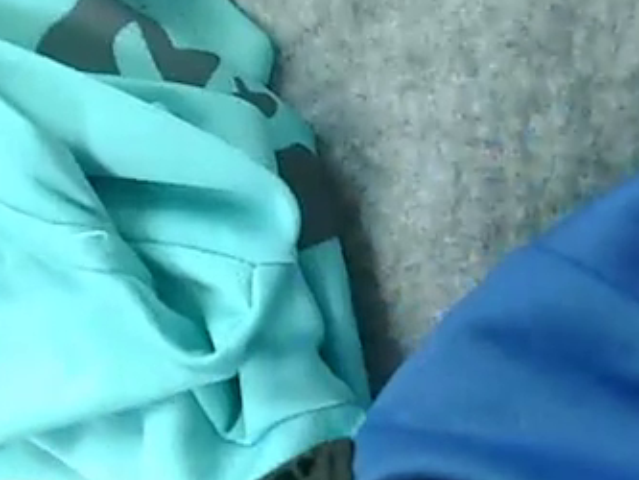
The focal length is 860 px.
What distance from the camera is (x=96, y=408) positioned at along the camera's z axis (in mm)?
169

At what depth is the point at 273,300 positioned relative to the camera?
0.16 metres

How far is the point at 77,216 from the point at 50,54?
0.133 feet

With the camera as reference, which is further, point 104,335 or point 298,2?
point 298,2

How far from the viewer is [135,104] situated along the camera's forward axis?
161 mm

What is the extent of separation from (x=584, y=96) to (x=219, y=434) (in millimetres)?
98

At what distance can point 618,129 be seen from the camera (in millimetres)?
169

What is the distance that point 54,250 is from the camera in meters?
0.16

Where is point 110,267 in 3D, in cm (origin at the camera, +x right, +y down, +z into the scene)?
(-3.6, 0.5, 15.5)

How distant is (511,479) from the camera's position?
114mm

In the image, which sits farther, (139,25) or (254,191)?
(139,25)

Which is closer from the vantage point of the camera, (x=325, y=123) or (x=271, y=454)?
(x=271, y=454)

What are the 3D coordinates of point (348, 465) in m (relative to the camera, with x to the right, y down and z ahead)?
(0.004, 0.032, 0.121)

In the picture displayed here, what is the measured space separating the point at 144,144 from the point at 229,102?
2.2cm

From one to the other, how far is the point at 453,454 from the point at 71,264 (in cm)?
7.8

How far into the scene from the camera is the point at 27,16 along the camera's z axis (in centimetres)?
18.0

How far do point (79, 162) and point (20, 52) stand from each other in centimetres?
2.3

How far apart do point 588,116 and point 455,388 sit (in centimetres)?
7.5

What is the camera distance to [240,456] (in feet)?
0.54

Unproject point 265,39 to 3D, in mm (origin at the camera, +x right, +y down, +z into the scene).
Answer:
(-11, -43, 195)

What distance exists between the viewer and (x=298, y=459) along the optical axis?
0.403 feet
